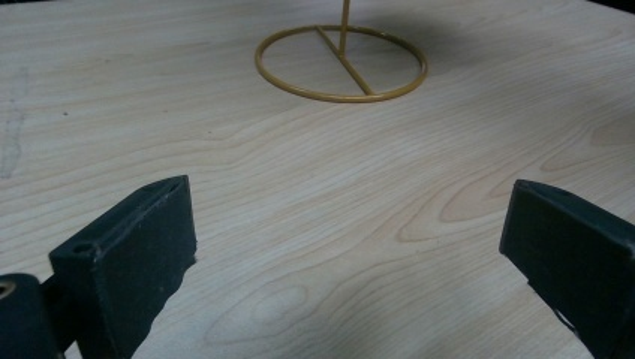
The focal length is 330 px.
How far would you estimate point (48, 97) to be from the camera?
0.24m

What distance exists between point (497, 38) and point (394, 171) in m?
0.28

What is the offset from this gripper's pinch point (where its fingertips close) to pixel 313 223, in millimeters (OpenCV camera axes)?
(-12, 15, 55)

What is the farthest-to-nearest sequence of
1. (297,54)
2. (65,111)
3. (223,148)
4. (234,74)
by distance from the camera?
(297,54) > (234,74) > (65,111) > (223,148)

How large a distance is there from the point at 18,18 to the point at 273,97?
32.4 cm

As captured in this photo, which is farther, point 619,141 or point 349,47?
point 349,47

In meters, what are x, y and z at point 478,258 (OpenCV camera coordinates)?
(0.078, 0.038, 0.158)

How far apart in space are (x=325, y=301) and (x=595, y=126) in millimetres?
254

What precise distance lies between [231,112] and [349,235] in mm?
133

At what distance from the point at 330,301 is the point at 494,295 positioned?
7.4cm

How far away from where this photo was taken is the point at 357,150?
213 millimetres

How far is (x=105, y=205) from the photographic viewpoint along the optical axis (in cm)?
17.1

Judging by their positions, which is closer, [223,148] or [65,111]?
[223,148]

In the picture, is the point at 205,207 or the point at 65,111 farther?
the point at 65,111

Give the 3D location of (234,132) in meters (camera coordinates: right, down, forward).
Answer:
(-0.057, -0.032, 0.221)

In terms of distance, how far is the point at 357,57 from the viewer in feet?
1.03

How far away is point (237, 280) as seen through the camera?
0.14 meters

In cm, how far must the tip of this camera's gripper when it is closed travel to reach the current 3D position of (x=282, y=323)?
5.9

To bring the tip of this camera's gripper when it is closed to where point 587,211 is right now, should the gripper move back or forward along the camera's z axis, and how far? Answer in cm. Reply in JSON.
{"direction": "back", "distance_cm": 4.3}

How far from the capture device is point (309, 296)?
14.0 centimetres

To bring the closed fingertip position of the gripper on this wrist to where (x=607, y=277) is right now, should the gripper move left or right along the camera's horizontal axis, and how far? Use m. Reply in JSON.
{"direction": "right", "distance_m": 0.047}

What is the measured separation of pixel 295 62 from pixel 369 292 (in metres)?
0.23

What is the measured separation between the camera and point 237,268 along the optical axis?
14.9 cm

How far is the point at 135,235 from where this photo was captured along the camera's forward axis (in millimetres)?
64

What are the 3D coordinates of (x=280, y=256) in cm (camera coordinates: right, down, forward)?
(-1.7, 3.6, 15.4)

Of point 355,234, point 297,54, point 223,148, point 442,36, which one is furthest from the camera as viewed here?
point 442,36

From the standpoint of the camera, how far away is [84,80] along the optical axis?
10.40 inches
